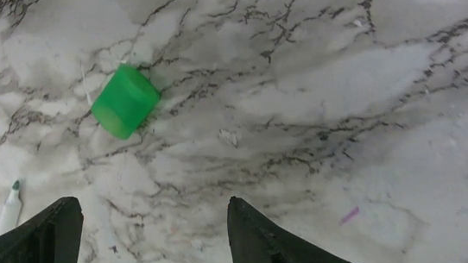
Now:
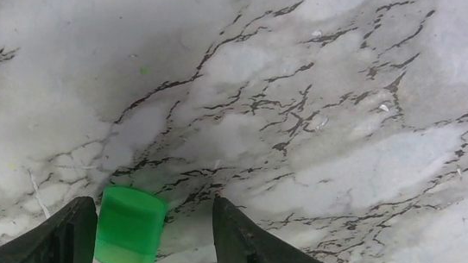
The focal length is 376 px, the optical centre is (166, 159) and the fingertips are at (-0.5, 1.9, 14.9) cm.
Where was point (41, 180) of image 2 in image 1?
[88, 70]
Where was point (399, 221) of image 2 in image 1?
[367, 137]
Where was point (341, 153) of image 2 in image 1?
[317, 64]
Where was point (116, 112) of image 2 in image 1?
[143, 16]
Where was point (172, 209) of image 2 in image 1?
[177, 104]
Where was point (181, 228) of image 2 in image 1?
[183, 121]
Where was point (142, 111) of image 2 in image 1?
[162, 16]
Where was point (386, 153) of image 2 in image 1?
[358, 67]
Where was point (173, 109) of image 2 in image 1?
[185, 16]
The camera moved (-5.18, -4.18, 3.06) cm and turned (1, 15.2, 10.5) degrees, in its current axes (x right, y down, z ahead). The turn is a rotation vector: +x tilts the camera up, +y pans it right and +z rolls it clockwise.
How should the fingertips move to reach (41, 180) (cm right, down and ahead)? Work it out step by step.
Same point in image 1: (88, 70)
Lens distortion: small
With the camera's turn undone = (88, 70) rotated by (-1, -15.2, -10.5) degrees = (-40, 95)
Parallax in y = 95 - 180 = -85 px
Pixels from centre = 95 - 159 = -64 px
Depth = (focal length * move down - pixels from centre * move ahead) / parallax = (376 * (-4.18) - (-64) * 3.06) / (-85) = (-1571.68 - (-195.84)) / (-85) = -1375.84 / (-85) = 16.2 cm
Right of the camera = (x - centre x) * depth / focal length = (41 - 166) * 16.2 / 376 = -5.4 cm
Down from the camera = (y - centre y) * depth / focal length = (180 - 159) * 16.2 / 376 = 0.9 cm
From the fingertips = (right, down, depth) - fingertips = (-5.4, 0.9, 16.2) - (-0.5, 1.9, 14.9) = (-4.9, -1.0, 1.3) cm
Would closing now pinch that exact spot? no
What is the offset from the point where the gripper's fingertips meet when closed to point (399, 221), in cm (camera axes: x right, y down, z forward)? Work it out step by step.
Same point in image 1: (367, 137)
Lens distortion: small
With the camera's turn undone = (367, 137) rotated by (-1, -15.2, -10.5) degrees = (247, 121)
Parallax in x = 247 - 399 = -152 px
Pixels from centre = 247 - 166 = 81 px
Depth = (focal length * move right - pixels from centre * move ahead) / parallax = (376 * (-5.18) - 81 * 3.06) / (-152) = (-1947.68 - 247.86) / (-152) = -2195.54 / (-152) = 14.4 cm
Right of the camera = (x - centre x) * depth / focal length = (399 - 166) * 14.4 / 376 = 8.9 cm
Down from the camera = (y - centre y) * depth / focal length = (221 - 159) * 14.4 / 376 = 2.4 cm
From the fingertips = (right, down, depth) - fingertips = (8.9, 2.4, 14.4) - (-0.5, 1.9, 14.9) = (9.4, 0.5, -0.5) cm
Would closing now pinch that exact spot? no
